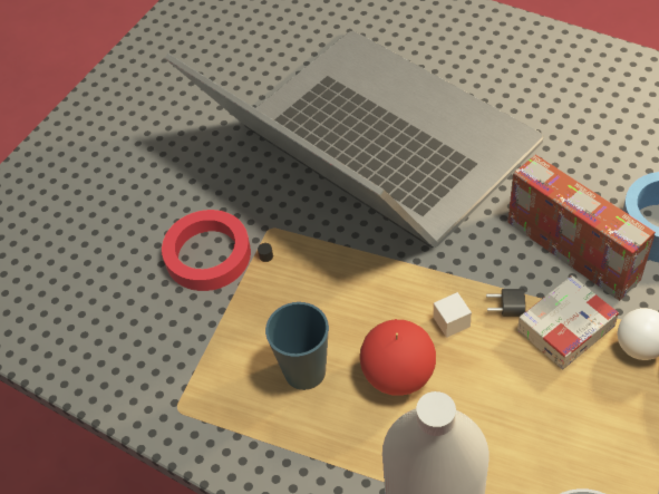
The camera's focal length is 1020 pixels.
- Quick one: depth of the laptop at x=387, y=134?
[A] 2.5 metres
[B] 0.7 metres
[C] 0.4 metres
[D] 1.4 metres
- [D] 1.4 metres
- Quick one: depth of the spot at pixel x=556, y=126?
[A] 0.8 metres
[B] 1.4 metres
[C] 4.1 metres
[D] 2.4 metres
- [B] 1.4 metres
- Quick one: depth of the charger at x=510, y=302?
[A] 1.2 metres
[B] 2.5 metres
[C] 5.3 metres
- [A] 1.2 metres
- Quick one: depth of the spot at pixel x=457, y=97?
[A] 2.4 metres
[B] 4.1 metres
[C] 1.4 metres
[D] 0.8 metres
- [C] 1.4 metres
